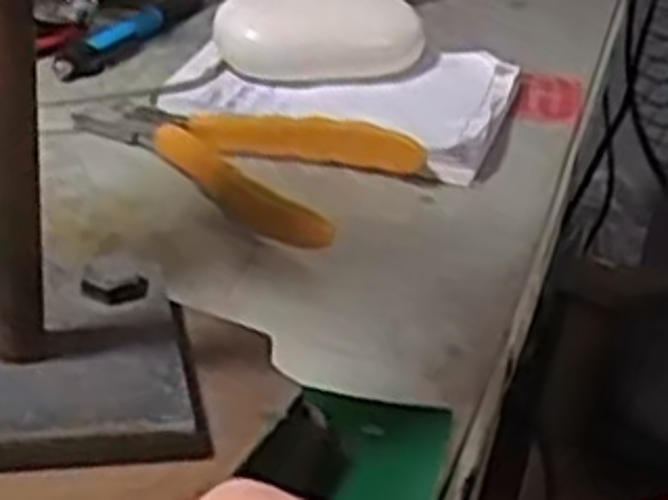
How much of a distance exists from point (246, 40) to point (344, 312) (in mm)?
179

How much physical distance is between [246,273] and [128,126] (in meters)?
0.11

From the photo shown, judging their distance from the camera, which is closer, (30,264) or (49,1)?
(30,264)

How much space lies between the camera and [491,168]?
0.53 meters

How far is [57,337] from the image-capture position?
0.34 metres

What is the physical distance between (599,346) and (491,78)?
0.51 meters

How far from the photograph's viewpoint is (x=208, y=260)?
459mm

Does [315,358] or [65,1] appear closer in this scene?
[315,358]

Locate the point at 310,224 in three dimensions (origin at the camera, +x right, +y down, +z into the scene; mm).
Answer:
(-8, -9, 459)

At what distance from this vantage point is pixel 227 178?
48.3 centimetres

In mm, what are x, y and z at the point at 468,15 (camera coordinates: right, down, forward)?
(71, -125, 693)

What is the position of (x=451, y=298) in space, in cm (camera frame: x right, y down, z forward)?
(4.1, 1.7, 45.4)

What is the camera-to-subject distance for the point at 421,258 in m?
0.48

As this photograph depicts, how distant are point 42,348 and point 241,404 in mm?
55

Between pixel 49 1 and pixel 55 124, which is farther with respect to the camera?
pixel 49 1

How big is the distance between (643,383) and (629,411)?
0.05m

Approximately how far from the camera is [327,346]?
42.4 cm

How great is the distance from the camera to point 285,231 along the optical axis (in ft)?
1.53

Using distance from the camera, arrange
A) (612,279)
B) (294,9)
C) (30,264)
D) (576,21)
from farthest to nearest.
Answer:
(612,279)
(576,21)
(294,9)
(30,264)

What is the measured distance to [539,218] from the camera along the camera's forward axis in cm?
51.0

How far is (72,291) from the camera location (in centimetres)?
35.6

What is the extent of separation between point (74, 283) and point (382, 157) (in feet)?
0.64

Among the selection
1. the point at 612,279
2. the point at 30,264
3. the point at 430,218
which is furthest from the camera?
the point at 612,279
